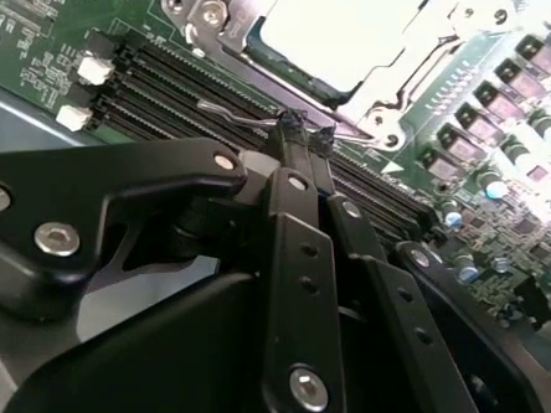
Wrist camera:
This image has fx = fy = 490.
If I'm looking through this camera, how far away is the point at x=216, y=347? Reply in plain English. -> The point at x=216, y=347 has a depth from the camera of 7.2cm.
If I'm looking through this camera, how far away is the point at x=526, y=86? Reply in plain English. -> The point at x=526, y=86 has a depth from the camera of 17.1cm.
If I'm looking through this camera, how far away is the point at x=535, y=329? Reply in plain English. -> The point at x=535, y=329 has a depth from the camera of 21.6cm.
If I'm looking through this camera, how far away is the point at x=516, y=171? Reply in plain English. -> The point at x=516, y=171 has a depth from the camera of 19.7cm.
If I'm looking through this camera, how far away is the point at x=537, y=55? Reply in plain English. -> The point at x=537, y=55 has a depth from the camera of 16.5cm.
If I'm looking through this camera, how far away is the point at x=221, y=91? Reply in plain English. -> The point at x=221, y=91 has a depth from the camera of 17.7cm.
